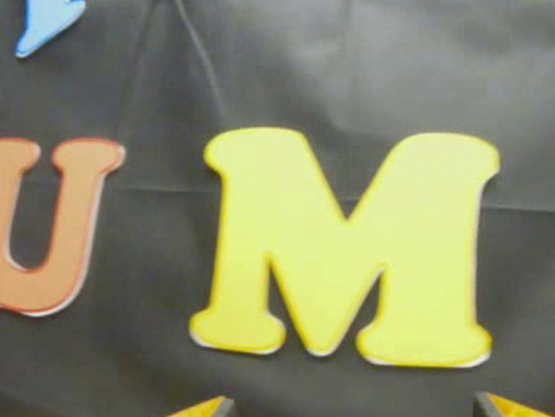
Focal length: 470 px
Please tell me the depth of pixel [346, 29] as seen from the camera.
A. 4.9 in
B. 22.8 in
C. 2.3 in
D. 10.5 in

B

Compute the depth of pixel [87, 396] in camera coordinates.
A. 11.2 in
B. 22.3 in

B

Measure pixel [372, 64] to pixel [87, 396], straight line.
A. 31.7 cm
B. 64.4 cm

B

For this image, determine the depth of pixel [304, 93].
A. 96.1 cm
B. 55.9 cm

B

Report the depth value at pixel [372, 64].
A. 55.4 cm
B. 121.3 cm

A

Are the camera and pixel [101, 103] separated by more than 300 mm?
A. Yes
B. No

A

